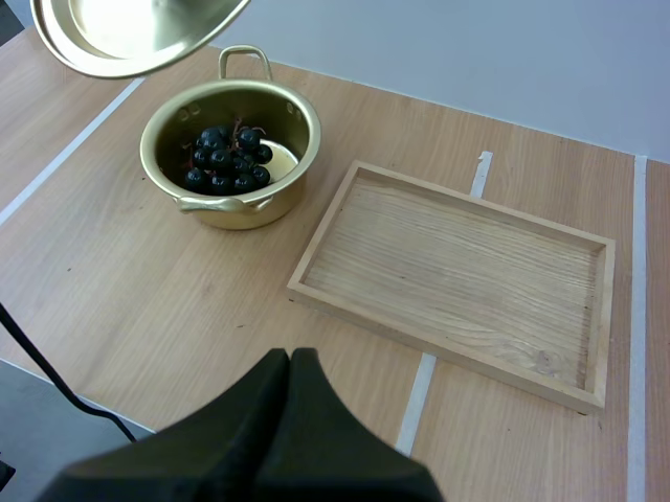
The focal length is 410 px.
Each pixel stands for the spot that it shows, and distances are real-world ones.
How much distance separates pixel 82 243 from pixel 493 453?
418mm

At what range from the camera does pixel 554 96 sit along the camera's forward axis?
444mm

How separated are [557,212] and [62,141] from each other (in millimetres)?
561

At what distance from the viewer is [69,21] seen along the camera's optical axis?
0.26 metres

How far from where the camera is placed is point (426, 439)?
12.21 inches

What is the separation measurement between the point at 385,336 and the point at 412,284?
0.177 feet

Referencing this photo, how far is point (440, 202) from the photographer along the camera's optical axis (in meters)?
0.41

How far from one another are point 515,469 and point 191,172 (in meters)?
0.37

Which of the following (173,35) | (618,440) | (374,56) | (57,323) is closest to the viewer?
(173,35)

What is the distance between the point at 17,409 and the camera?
3.123 ft

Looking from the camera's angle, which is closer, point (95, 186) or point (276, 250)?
point (276, 250)

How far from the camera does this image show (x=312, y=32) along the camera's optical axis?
1.612 ft

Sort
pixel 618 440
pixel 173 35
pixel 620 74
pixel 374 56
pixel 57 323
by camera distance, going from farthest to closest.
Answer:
pixel 374 56 > pixel 620 74 > pixel 57 323 > pixel 618 440 > pixel 173 35

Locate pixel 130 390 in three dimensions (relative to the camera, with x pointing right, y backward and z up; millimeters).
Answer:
(-169, -329, -111)

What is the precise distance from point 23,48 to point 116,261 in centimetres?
40.4

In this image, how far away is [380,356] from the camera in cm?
34.3

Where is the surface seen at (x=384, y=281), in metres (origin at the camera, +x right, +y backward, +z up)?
(0.043, -0.370, -0.024)

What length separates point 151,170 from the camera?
0.35 metres

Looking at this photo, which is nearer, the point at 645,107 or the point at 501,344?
the point at 501,344

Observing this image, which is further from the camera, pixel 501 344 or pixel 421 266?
pixel 421 266

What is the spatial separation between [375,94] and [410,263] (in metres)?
0.25

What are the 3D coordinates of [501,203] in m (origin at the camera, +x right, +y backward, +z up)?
(0.173, -0.426, 0.055)

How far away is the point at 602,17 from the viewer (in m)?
0.37
